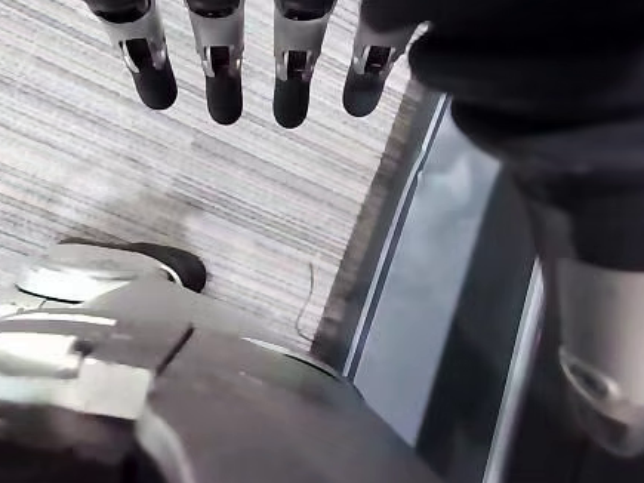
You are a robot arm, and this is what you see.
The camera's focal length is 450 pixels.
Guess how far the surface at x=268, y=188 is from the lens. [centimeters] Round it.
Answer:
approximately 58 cm
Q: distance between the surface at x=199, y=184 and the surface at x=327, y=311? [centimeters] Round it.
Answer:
approximately 24 cm
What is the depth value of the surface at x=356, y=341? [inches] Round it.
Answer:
approximately 19 in
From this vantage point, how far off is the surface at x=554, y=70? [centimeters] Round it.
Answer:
approximately 6 cm
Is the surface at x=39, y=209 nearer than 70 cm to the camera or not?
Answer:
yes
